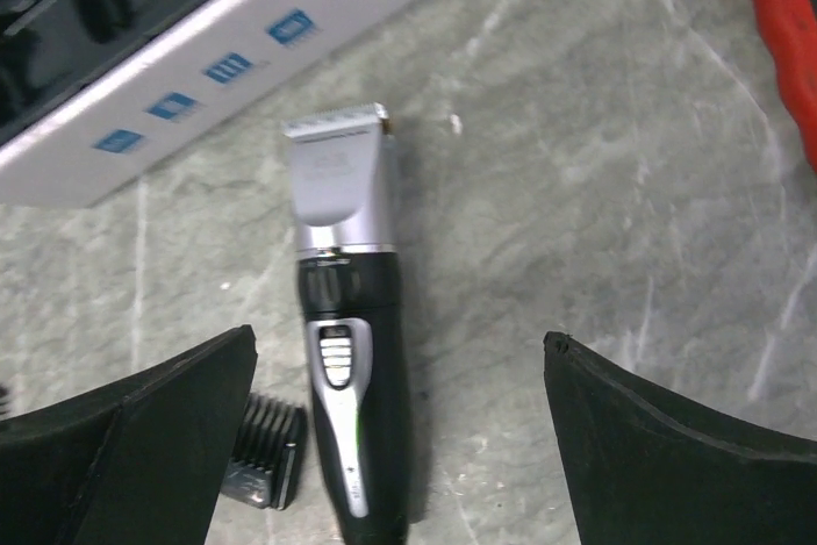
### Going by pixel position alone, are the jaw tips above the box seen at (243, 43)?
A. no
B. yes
A

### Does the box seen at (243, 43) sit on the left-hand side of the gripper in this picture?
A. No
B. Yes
B

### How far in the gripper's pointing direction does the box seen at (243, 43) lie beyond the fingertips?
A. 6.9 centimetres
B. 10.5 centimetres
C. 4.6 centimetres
B

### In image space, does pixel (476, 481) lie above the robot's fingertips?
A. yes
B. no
B

